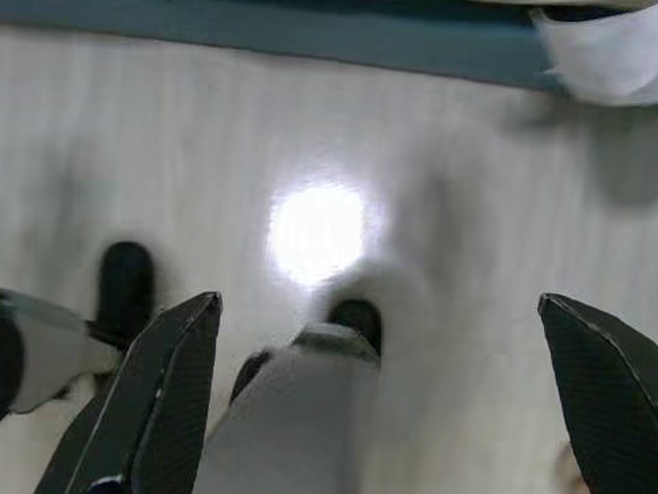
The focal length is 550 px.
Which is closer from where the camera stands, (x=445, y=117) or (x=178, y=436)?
(x=178, y=436)

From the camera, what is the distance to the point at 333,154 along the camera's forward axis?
2.133ft

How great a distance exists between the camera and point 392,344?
66.0cm

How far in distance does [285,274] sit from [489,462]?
33.2 centimetres

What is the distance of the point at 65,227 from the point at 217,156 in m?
0.215

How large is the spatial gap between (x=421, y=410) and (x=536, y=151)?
0.333 metres

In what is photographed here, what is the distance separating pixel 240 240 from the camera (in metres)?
0.672

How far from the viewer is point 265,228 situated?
2.188 ft

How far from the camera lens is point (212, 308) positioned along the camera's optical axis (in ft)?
0.352

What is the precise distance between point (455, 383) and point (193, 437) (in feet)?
2.007

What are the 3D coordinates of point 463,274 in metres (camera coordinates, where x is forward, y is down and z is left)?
(0.650, 0.033, -0.158)

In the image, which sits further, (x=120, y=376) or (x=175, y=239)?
(x=175, y=239)

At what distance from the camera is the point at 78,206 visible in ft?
2.251

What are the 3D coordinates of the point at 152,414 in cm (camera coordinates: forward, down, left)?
(7.5, 2.3, 2.4)

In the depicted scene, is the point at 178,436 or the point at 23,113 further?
the point at 23,113

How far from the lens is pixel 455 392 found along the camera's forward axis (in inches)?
26.04

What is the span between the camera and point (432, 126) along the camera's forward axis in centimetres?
63.4

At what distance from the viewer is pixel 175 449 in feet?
0.264

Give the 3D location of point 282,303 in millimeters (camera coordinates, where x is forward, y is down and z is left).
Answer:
(675, 69, 57)

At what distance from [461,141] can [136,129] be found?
0.389 m

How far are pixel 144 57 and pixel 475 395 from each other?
22.34 inches
